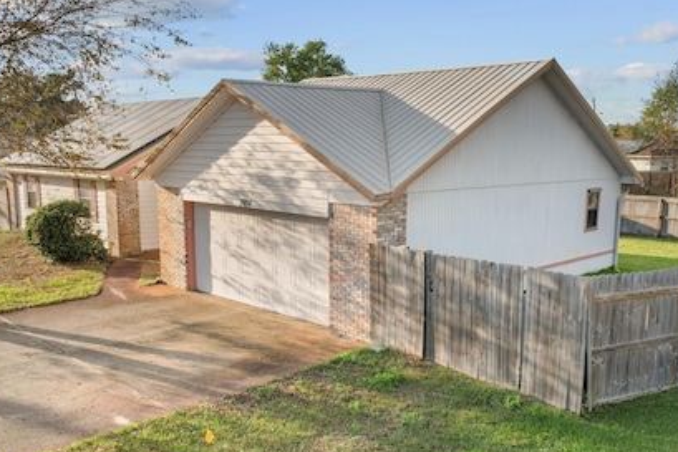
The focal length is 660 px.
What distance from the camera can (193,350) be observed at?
1150cm

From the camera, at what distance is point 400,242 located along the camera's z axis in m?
11.9

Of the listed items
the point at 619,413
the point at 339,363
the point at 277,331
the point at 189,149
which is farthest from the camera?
the point at 189,149

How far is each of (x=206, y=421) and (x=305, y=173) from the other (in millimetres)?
5628

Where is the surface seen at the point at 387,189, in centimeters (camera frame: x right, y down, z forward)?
(84, -62, 1149)

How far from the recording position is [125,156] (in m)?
20.9

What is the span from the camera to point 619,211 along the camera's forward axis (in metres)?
19.3

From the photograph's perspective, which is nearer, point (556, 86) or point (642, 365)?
point (642, 365)

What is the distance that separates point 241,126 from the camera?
13897mm

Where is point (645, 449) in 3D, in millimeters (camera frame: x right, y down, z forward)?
(3551, 2591, 7367)

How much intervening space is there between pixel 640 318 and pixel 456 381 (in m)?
2.70

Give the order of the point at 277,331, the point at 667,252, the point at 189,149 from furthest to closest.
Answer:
the point at 667,252 > the point at 189,149 > the point at 277,331

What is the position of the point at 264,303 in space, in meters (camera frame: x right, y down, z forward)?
(-1.63, 1.72, 14.31)

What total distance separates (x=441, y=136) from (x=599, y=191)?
24.9 feet

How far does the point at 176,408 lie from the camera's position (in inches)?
351

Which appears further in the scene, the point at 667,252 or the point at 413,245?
the point at 667,252

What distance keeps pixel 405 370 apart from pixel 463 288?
1587mm

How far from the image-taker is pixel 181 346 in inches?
460

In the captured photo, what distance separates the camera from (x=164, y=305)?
14.8 metres

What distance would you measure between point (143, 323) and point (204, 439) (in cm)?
597

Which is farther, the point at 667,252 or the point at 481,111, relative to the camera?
the point at 667,252

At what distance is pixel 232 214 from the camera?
14903 mm

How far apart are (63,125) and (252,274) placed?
518cm
